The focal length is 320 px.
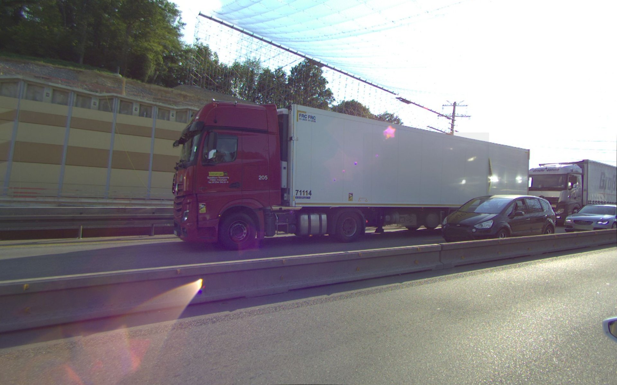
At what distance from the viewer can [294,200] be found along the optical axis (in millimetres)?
9223

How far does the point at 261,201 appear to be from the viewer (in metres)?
8.75

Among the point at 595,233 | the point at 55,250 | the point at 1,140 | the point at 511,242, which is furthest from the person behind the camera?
the point at 1,140

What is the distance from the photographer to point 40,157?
1543 inches

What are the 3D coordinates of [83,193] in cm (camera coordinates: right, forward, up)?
(-2954, 4117, 10)

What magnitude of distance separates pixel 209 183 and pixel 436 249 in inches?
220

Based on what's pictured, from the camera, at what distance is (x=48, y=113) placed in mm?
40222

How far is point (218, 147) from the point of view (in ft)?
28.6

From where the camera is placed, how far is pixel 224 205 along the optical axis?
26.9ft

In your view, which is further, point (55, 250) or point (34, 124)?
point (34, 124)

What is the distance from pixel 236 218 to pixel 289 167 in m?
2.05

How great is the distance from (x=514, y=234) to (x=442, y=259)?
306 cm

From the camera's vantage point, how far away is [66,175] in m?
40.4

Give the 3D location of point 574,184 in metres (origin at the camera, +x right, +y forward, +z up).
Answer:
(16.30, 19.59, 0.62)

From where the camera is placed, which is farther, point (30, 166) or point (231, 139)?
point (30, 166)

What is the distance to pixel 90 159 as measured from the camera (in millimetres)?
42069

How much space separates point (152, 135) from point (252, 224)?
4453 cm

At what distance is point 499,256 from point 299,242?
535 cm

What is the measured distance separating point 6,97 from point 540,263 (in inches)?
2112

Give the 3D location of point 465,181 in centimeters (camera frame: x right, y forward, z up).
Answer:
(658, 1348, 57)

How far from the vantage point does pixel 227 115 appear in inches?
326

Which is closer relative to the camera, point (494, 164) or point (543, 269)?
point (543, 269)

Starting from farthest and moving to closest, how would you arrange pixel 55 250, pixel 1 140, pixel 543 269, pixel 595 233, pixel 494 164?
pixel 1 140 → pixel 494 164 → pixel 595 233 → pixel 55 250 → pixel 543 269
